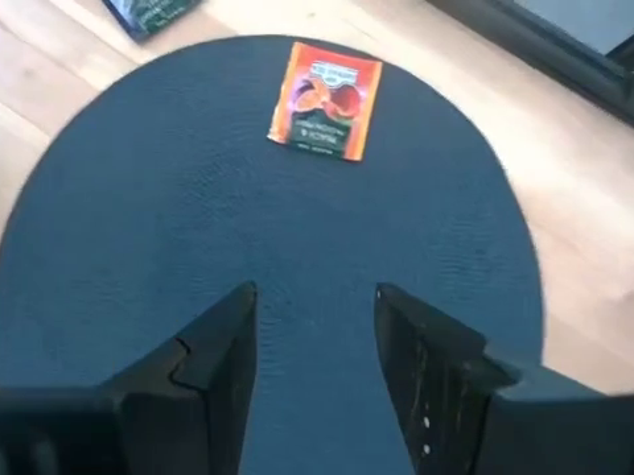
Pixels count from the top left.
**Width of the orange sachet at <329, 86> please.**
~2.6 in

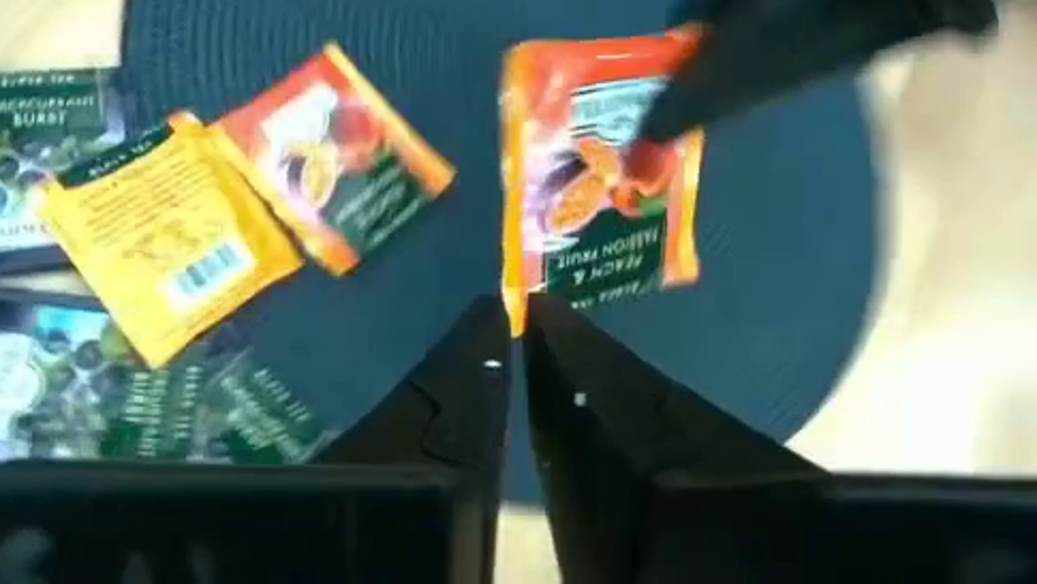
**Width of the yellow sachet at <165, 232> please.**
~2.5 in

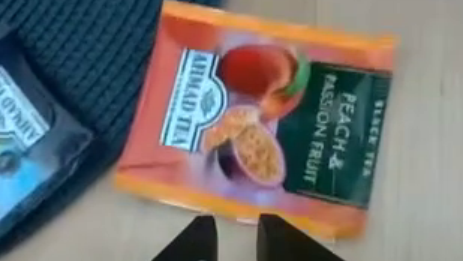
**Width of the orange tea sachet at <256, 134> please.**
~2.9 in

